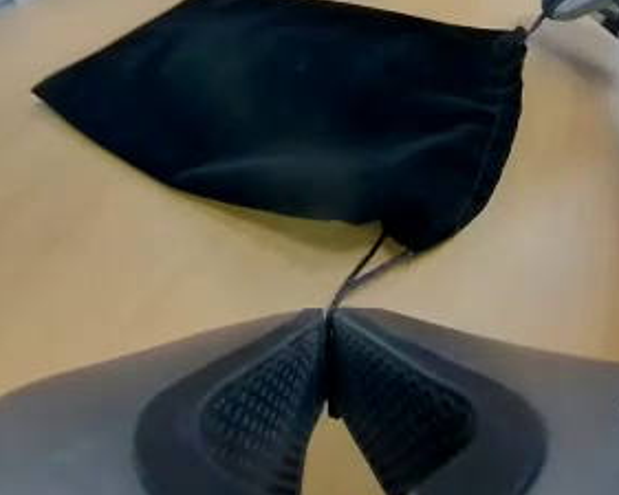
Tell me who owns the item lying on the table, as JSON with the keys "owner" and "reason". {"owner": null, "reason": "The photo can't show who owns it."}
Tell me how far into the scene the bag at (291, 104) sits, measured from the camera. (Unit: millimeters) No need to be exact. 200
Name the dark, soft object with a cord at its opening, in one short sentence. It is a drawstring pouch.
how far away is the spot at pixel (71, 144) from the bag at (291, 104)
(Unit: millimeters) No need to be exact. 158
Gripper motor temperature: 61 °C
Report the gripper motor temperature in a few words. It is 61 °C.
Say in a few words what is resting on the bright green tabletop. The tabletop is light tan, not green.
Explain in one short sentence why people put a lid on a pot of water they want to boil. A lid traps heat, so the water boils sooner.
